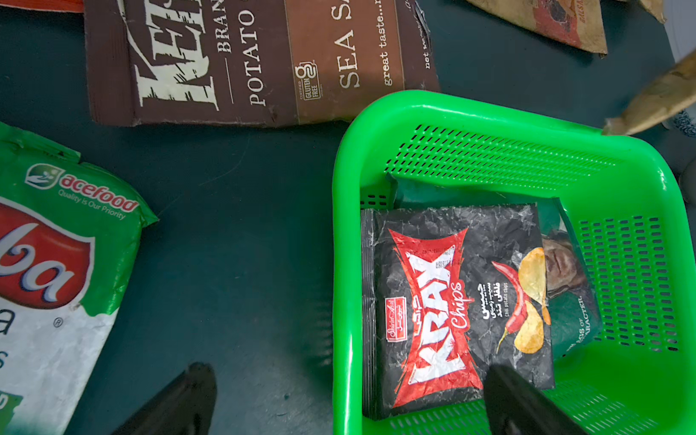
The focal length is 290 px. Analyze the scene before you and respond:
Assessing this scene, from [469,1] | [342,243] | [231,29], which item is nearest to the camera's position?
[342,243]

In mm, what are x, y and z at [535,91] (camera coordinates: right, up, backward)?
(246, 154, -375)

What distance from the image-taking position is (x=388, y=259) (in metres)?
0.233

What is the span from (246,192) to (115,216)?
0.087m

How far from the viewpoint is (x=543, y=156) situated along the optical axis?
0.263m

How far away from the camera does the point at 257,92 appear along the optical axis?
0.245 metres

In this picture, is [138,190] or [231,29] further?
[231,29]

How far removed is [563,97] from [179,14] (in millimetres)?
460

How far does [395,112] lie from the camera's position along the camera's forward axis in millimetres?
190

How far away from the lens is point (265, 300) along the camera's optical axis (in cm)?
23.5

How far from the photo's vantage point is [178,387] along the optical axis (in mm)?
83

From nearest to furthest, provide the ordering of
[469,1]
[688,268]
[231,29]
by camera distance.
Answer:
1. [231,29]
2. [688,268]
3. [469,1]

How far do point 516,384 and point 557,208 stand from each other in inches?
12.82

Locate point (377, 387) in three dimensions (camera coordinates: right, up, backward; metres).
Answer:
(0.023, -0.126, -0.226)

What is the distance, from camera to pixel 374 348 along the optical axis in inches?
8.95

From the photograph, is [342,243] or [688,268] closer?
[342,243]

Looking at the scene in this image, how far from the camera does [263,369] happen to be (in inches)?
8.99

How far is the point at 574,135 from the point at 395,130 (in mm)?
163

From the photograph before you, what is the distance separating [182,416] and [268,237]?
169 mm

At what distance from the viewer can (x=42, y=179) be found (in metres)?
0.174

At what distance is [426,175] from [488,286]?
11.0 cm

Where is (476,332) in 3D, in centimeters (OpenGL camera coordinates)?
(11.1, -9.3, -24.6)
